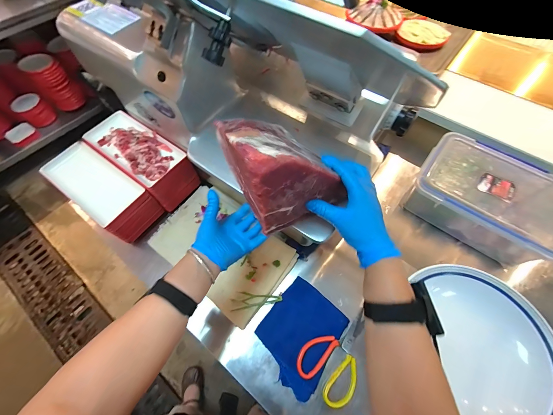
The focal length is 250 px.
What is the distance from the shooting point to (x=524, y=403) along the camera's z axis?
41.2 centimetres

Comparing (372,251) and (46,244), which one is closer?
(372,251)

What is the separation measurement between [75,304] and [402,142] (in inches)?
66.15

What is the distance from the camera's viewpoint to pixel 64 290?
1341mm

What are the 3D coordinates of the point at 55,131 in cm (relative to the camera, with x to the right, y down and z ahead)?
(-149.4, -51.2, 166.7)

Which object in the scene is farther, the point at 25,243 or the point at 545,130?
the point at 25,243

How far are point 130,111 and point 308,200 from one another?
0.608 m

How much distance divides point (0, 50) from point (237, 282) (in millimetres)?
2084

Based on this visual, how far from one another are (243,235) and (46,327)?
1.449 m

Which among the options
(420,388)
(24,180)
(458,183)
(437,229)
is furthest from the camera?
(24,180)

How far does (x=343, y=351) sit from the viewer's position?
20.21 inches

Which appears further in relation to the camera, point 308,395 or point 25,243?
point 25,243

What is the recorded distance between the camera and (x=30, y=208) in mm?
1594

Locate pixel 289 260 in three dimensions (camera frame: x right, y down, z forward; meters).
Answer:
(0.032, 0.128, 0.600)

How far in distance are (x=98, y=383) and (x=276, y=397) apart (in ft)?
1.138

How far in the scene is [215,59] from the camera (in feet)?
1.055

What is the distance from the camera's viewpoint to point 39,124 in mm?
1610

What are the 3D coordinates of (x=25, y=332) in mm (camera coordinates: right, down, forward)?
(-1259, 627, 1236)

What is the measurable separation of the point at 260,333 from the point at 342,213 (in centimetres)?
34.4

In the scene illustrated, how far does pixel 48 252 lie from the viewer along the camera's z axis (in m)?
1.443

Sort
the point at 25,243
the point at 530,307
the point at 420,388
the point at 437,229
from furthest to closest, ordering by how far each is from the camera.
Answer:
the point at 25,243
the point at 437,229
the point at 530,307
the point at 420,388

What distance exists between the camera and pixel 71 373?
27.4 centimetres

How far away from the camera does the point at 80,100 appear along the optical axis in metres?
1.634
